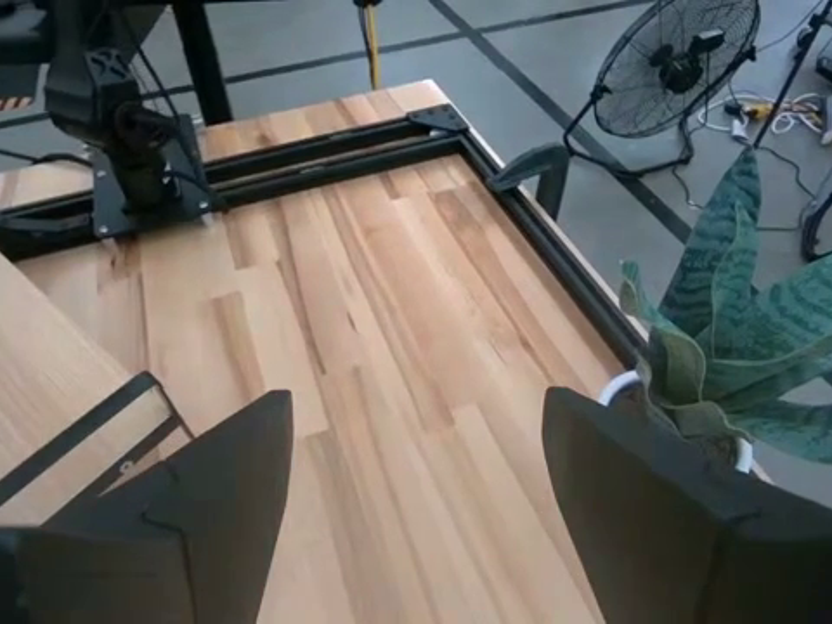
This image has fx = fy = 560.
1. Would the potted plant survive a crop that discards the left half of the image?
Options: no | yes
yes
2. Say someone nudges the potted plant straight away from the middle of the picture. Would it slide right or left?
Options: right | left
right
